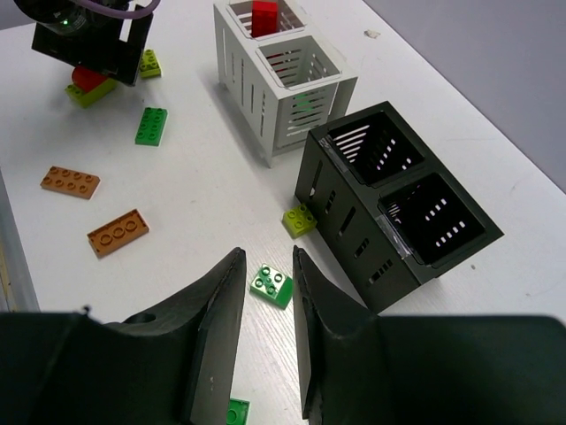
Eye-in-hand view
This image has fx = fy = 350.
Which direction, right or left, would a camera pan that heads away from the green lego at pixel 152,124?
right
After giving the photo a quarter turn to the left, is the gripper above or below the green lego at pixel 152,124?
above
